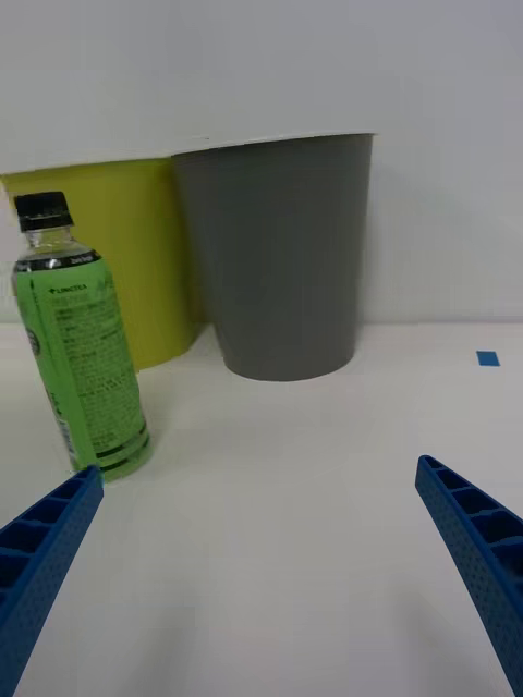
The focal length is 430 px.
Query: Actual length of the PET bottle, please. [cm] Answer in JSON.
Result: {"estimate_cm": 20.4}
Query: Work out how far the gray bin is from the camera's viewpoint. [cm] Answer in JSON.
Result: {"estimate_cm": 38.5}
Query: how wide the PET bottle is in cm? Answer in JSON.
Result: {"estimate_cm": 6.1}
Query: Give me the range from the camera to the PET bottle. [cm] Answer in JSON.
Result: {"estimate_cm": 28.4}
